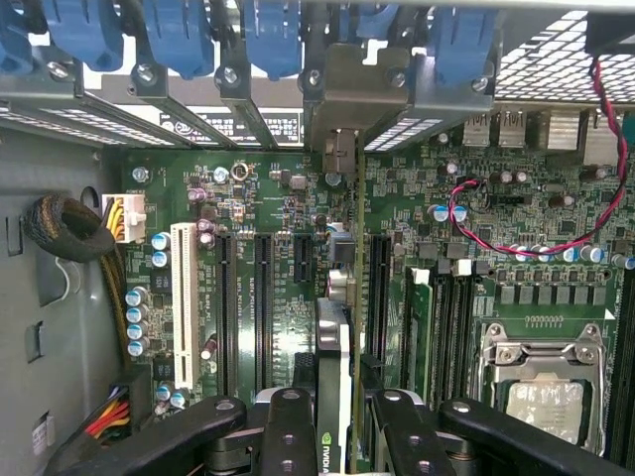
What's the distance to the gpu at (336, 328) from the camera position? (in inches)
5.5 inches
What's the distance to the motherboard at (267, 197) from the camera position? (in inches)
8.1 inches
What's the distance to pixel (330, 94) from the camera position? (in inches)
3.7 inches
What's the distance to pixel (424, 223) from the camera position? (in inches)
8.2 inches
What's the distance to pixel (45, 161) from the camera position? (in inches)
6.0 inches
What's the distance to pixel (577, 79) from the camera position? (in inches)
5.4 inches
